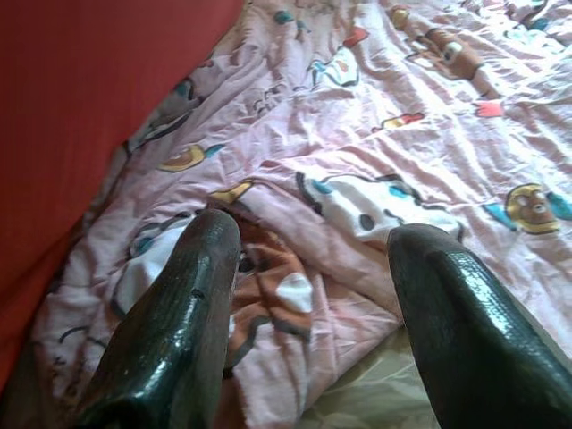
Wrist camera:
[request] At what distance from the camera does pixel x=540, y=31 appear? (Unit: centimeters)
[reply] About 89.1 centimeters
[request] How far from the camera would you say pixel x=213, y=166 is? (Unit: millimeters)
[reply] About 465 millimeters
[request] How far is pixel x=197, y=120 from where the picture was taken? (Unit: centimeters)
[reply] About 58.0 centimeters
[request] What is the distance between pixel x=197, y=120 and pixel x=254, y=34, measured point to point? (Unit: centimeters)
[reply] About 27.7 centimeters
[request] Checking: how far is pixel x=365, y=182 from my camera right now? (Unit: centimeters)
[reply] About 44.1 centimeters
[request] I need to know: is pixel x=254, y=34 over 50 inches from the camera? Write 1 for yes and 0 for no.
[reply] 0
